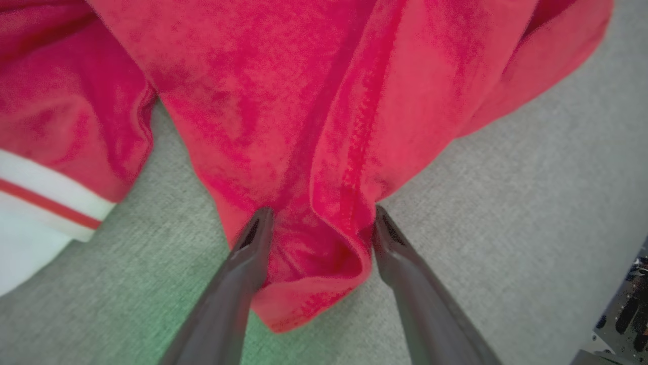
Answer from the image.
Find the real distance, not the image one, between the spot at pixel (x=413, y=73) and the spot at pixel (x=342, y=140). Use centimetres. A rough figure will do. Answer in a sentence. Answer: The Euclidean distance from the spot at pixel (x=413, y=73) to the spot at pixel (x=342, y=140) measures 4 centimetres.
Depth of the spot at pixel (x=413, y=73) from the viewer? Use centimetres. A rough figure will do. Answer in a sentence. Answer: The spot at pixel (x=413, y=73) lies at roughly 10 centimetres from the camera.
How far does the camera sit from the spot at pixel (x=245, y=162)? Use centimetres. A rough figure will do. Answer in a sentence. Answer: The spot at pixel (x=245, y=162) sits 10 centimetres from the camera.
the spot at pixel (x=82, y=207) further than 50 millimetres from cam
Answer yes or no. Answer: Yes.
